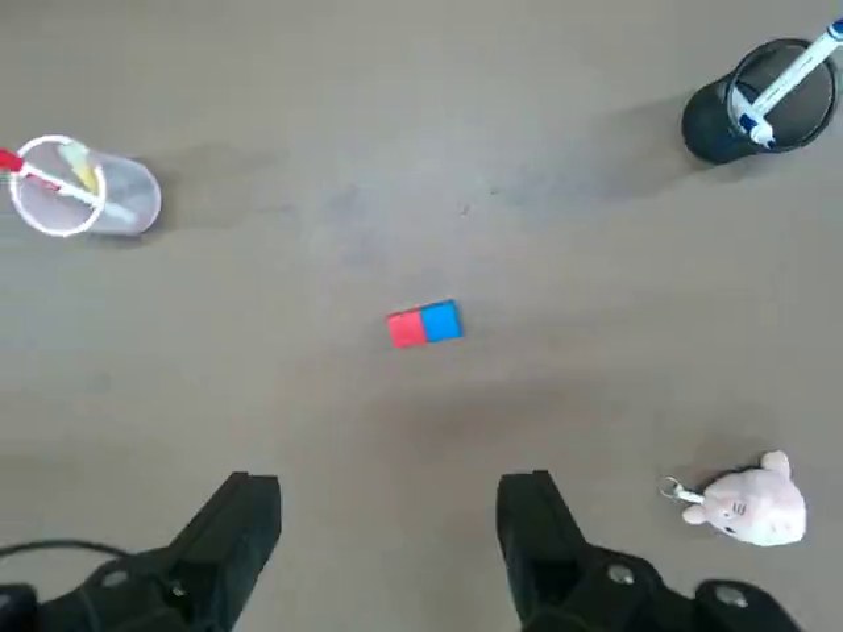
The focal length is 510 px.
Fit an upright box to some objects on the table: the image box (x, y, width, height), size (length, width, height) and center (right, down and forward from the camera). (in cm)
- black mesh pen holder: [681, 38, 157, 127], [8.9, 8.8, 9.2], [30.1, -19.1, 46.6] cm
- white mesh pen holder: [9, 136, 153, 101], [9.6, 8.9, 10.2], [-33.2, -12.5, 51.0] cm
- pink pig plush keychain: [660, 452, 146, 94], [13.3, 6.8, 6.2], [33.8, 20.0, 53.2] cm

